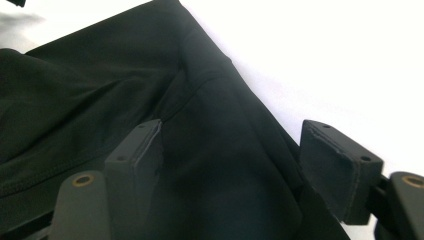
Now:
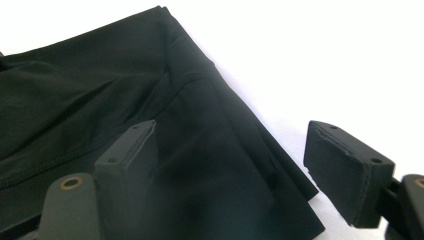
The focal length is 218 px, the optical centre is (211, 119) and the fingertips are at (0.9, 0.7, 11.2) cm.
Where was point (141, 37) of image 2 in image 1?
[150, 29]
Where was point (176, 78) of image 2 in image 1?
[192, 76]
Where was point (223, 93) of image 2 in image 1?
[242, 93]
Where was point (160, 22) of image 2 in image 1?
[171, 13]
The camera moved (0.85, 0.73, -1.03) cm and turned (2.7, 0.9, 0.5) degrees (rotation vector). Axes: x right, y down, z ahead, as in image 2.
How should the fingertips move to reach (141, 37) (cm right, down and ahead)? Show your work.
In image 1: (150, 29)
Lens distortion: small
Corrected for the turn = (150, 29) rotated by (-2.7, -0.9, -0.5) degrees = (147, 41)
Shift in x = 147 − 141 = 6 px, too small to triangulate
Estimated depth ≈ 21.5 cm
Right of the camera = (x − centre x) × depth / focal length = (141 − 211) × 21.5 / 218 = -6.9 cm
Down from the camera = (y − centre y) × depth / focal length = (37 − 119) × 21.5 / 218 = -8.1 cm
From the fingertips = (right, down, depth) − fingertips = (-6.9, -8.1, 21.5) − (0.9, 0.7, 11.2) = (-7.8, -8.8, 10.3) cm
If I closed now, would that point be between the fingertips? no
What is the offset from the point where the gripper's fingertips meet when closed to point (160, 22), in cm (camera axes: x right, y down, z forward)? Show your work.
In image 1: (171, 13)
Lens distortion: small
Corrected for the turn = (171, 13) rotated by (-2.7, -0.9, -0.5) degrees = (167, 25)
Shift in x = 167 − 160 = 7 px, too small to triangulate
Estimated depth ≈ 22.6 cm
Right of the camera = (x − centre x) × depth / focal length = (160 − 211) × 22.6 / 218 = -5.3 cm
Down from the camera = (y − centre y) × depth / focal length = (22 − 119) × 22.6 / 218 = -10.1 cm
From the fingertips = (right, down, depth) − fingertips = (-5.3, -10.1, 22.6) − (0.9, 0.7, 11.2) = (-6.2, -10.8, 11.4) cm
If I closed now, would that point be between the fingertips? no
